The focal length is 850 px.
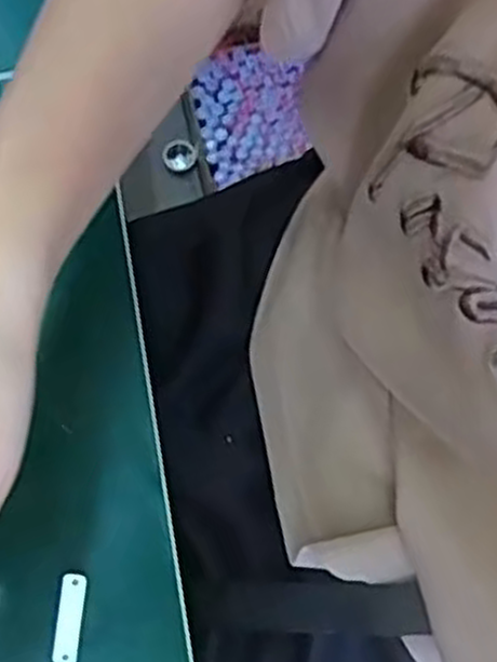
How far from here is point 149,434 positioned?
0.37m

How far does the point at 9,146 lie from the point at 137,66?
0.200ft

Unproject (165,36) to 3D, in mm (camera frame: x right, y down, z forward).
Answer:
(-31, -99, 316)

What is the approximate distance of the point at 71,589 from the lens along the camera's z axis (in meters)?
0.33

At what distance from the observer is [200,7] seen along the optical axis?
0.33 meters

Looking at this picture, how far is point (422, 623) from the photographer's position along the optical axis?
39.3cm

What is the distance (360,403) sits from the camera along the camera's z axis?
41.2cm

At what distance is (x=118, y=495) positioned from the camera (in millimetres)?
355

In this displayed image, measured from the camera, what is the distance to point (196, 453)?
482 mm

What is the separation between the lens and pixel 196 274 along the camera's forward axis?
0.48 meters

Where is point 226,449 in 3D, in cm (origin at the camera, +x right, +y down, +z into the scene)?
(-1.3, 6.8, 48.0)

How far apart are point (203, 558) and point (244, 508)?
0.04 meters

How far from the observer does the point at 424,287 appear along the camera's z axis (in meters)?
0.32

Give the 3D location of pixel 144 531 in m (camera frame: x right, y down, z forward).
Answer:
(-0.045, 0.087, 0.354)
